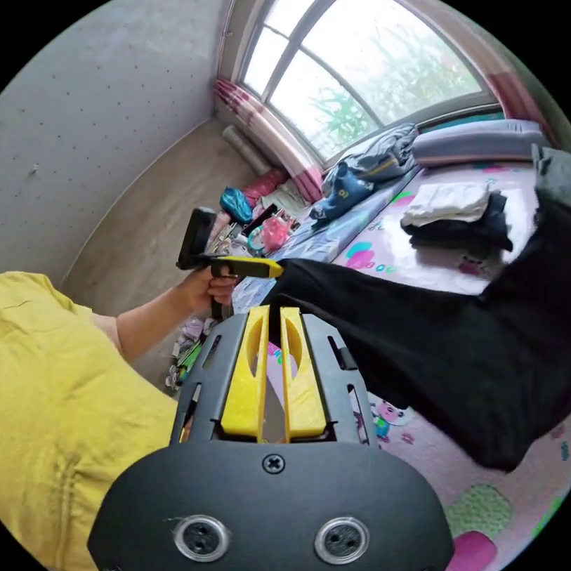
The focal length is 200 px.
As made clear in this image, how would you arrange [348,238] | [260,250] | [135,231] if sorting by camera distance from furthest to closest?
[135,231]
[260,250]
[348,238]

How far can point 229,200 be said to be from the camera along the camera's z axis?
241.5cm

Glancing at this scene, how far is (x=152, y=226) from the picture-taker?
2526 mm

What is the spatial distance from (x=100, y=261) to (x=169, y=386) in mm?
2431

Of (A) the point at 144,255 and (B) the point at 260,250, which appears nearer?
(B) the point at 260,250

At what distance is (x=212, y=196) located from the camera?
275.0 cm

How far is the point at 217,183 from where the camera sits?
8.987 feet

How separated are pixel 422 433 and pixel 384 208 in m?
1.063

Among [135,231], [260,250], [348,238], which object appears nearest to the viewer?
[348,238]

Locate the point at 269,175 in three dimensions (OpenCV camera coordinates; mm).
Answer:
(-218, -1640, 2710)

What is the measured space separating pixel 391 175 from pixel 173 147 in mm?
3096

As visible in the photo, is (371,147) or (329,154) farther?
(329,154)

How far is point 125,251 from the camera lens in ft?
7.953

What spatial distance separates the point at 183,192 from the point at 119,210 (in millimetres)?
1079

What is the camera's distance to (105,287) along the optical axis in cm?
236.1

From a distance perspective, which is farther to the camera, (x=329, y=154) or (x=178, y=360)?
(x=178, y=360)

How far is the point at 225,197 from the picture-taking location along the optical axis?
2.402 meters

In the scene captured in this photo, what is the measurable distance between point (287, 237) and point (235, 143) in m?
2.132

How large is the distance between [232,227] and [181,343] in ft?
6.466

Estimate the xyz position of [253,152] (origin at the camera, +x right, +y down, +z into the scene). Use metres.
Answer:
(-0.447, -2.060, 2.660)

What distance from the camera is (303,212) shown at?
235.0 cm

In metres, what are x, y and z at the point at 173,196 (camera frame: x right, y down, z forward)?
(-1.660, -1.406, 2.554)

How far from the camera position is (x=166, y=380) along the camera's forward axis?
9.135 ft
